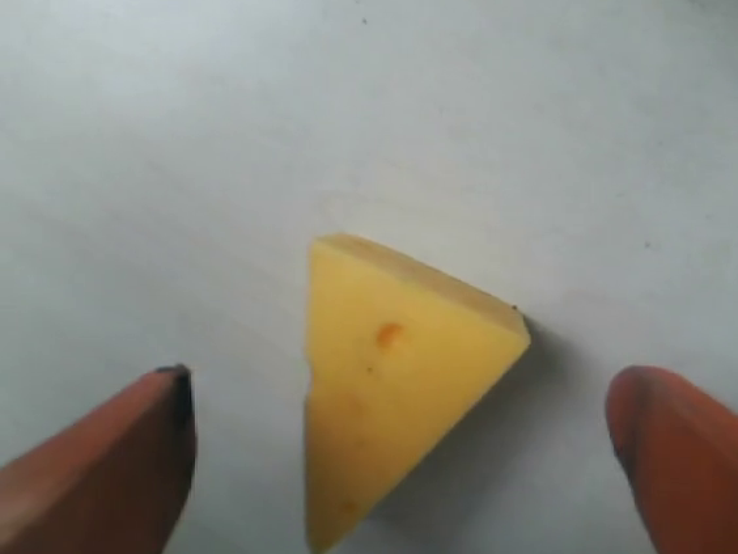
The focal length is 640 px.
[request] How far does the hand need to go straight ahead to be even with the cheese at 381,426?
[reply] 0.6 inches along the approach axis.
